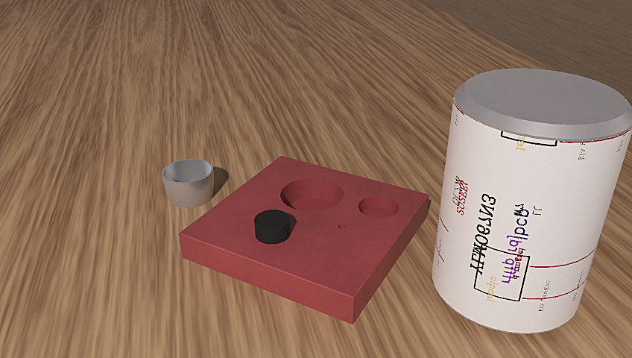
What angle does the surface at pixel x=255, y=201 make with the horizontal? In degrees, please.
0 deg

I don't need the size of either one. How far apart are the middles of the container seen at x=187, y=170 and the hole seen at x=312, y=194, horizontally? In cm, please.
8.7 cm

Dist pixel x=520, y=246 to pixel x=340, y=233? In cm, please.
10.3 cm

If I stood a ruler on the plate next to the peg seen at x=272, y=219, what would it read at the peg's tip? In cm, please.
1.0 cm

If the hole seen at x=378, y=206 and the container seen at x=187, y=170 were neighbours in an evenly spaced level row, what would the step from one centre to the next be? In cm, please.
13.0 cm

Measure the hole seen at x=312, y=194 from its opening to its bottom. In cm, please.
1.5 cm

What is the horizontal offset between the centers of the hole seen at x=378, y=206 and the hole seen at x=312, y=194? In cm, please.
4.3 cm

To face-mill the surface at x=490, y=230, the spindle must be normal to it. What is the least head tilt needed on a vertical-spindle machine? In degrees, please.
90 deg

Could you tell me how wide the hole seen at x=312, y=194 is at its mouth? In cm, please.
4.0 cm

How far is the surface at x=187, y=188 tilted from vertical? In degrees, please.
2 deg

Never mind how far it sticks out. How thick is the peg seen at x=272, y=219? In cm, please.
2.0 cm

